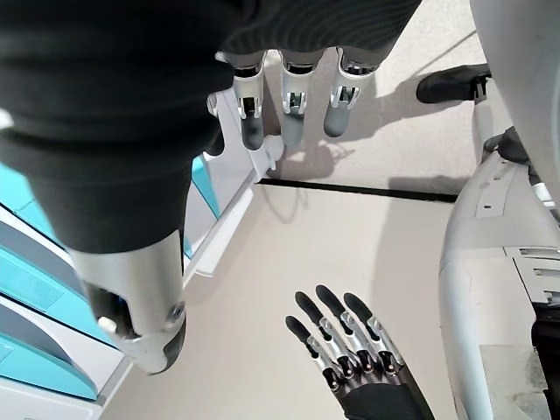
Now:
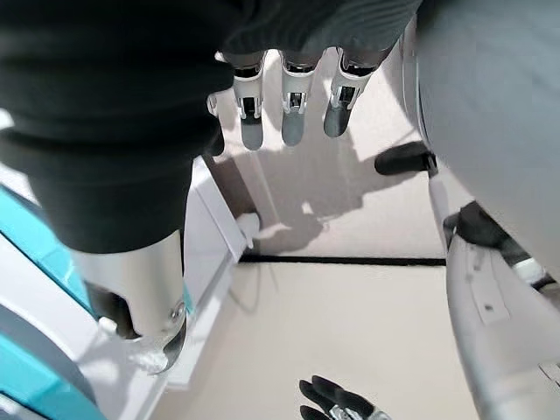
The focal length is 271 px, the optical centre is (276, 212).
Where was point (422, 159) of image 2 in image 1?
[470, 86]
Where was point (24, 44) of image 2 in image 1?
on the gripper
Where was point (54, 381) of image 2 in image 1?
hidden
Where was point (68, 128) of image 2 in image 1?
on the gripper
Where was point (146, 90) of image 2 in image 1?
on the gripper
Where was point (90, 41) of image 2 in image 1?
on the gripper
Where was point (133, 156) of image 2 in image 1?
on the gripper
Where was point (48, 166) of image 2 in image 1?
on the gripper
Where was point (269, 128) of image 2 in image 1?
hidden
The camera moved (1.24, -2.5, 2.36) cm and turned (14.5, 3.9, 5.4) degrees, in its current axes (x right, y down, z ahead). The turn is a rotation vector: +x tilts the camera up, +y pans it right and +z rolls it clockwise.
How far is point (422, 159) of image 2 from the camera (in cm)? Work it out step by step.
Match in image 1: (470, 86)
Lens distortion: small
Without the rotation = (470, 86) rotated by (-14.5, -3.9, -5.4) degrees = (421, 151)
Parallax in y = 151 - 159 = -8 px, too small to triangulate
Depth ≈ 65.6 cm
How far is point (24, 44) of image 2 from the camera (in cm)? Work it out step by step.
Match in image 1: it moves with the camera, so can't triangulate
Depth ≈ 3.9 cm
